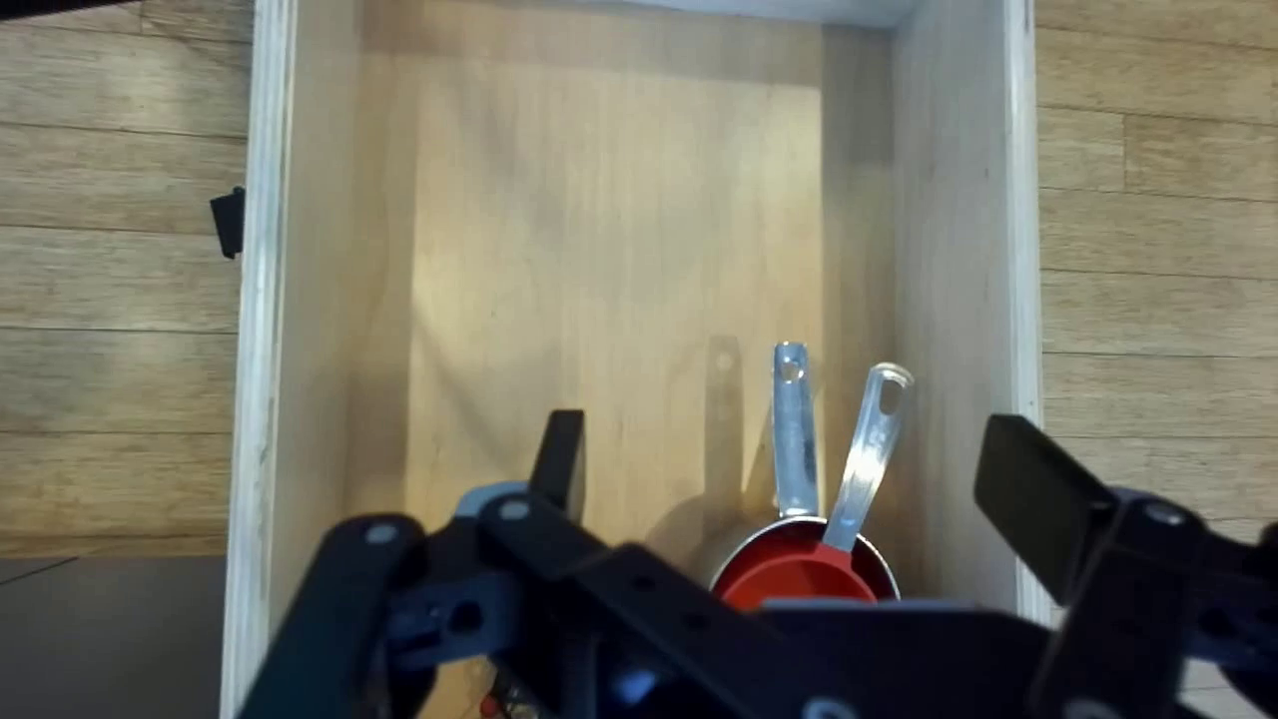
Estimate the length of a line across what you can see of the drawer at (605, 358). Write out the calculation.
Real span ≈ 26.2 cm
Endpoints: (239, 358), (1038, 358)
Apparent span = 1038 − 239 = 799 px
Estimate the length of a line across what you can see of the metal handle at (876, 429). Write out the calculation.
Real span ≈ 7.7 cm
Endpoints: (842, 550), (895, 364)
Apparent span = √((895 − 842)² + (550 − 364)²) = 193 px
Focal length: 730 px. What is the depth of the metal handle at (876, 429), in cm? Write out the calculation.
Depth = focal length × real span / apparent span = 730 × 7.7 / 193 = 29.1 cm
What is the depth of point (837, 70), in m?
0.350
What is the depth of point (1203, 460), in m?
1.166
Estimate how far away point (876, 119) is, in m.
0.350
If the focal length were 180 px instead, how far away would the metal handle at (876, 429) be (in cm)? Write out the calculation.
Depth = focal length × real span / apparent span = 180 × 7.7 / 193 = 7.2 cm
